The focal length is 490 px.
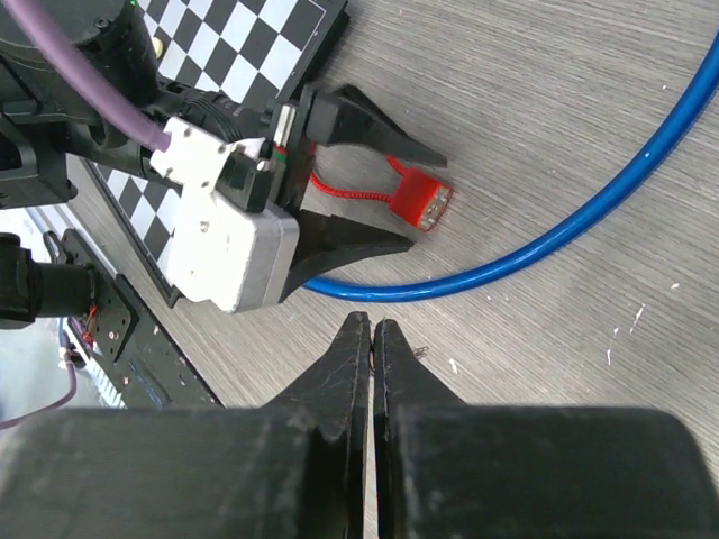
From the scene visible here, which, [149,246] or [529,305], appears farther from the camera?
[149,246]

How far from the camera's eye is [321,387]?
8.9cm

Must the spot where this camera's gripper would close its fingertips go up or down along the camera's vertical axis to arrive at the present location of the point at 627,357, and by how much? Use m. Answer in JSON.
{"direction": "down", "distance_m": 0.031}

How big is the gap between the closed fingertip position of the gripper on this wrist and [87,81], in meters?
0.139

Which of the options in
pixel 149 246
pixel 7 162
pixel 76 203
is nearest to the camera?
pixel 7 162

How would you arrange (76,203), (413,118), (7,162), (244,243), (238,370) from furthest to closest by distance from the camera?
(76,203) → (238,370) → (413,118) → (7,162) → (244,243)

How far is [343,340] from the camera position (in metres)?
0.118

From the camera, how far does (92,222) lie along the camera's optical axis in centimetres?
61.5

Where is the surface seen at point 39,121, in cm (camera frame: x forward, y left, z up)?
(23.3, 14.9, 6.9)

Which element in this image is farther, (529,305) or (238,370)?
(238,370)

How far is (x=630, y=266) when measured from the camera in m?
0.259

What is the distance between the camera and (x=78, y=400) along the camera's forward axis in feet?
1.984

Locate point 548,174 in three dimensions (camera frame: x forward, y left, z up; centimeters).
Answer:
(28.9, -11.5, 5.8)

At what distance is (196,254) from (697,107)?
254mm

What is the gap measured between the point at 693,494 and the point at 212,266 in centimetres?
17.9

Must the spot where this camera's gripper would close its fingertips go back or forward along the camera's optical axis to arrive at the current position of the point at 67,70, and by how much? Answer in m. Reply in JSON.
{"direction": "forward", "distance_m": 0.028}

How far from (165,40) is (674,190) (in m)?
0.491

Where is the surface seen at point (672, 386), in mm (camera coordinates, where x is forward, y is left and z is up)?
(244, -164, -61)

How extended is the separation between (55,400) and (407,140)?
1.993ft

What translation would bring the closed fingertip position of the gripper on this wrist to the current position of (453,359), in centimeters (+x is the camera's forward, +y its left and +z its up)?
(16.9, -5.8, -4.2)

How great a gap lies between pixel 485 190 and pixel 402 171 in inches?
2.43

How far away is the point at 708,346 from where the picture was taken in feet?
0.771

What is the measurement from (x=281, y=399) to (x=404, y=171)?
272mm

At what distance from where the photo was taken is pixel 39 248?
695 millimetres

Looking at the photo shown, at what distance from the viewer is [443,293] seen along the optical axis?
31.8cm

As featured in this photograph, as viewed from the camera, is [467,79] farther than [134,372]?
No

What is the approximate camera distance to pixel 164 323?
0.514m
